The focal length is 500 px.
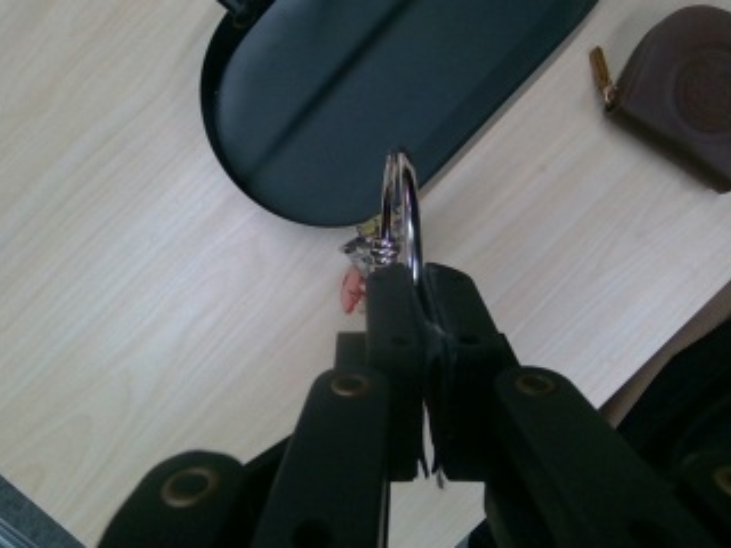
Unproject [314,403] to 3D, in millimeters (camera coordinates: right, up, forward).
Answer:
(-7, -18, 68)

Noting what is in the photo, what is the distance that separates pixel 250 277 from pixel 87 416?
146 millimetres

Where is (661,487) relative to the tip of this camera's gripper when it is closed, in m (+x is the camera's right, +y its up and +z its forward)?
(0.021, -0.016, -0.060)

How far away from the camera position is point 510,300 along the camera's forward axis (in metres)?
0.337

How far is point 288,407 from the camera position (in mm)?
338

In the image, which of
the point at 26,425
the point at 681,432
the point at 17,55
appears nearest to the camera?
the point at 17,55

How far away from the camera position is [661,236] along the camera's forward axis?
33.8 centimetres

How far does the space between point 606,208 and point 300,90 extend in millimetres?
219

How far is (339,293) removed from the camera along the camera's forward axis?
0.332 meters

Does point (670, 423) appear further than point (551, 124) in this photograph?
Yes

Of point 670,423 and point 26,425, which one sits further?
point 670,423

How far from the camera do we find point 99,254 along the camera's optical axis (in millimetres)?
322

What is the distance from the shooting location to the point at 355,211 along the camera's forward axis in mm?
327

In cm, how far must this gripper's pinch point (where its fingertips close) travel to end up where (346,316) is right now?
22.3

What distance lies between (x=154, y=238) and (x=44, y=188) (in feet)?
0.250

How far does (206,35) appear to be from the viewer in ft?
1.025

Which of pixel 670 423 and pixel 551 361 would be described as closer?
pixel 551 361

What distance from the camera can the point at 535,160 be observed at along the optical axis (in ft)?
1.080

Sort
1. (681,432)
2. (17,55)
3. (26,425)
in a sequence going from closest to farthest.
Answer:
(17,55)
(26,425)
(681,432)

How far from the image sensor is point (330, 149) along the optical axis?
0.322 m

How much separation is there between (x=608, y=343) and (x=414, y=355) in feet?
1.022

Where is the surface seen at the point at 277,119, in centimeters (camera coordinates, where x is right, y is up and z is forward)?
(-5.7, 9.9, 31.8)

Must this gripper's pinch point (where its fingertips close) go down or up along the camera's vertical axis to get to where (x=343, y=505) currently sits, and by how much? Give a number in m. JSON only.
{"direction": "down", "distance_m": 0.018}

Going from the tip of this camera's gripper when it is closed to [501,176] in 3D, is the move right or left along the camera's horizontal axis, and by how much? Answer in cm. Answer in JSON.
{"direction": "right", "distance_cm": 8.0}

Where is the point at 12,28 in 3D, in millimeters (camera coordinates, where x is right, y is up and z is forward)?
(-221, 154, 307)

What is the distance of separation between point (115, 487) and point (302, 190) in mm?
241

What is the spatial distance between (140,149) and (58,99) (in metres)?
0.060
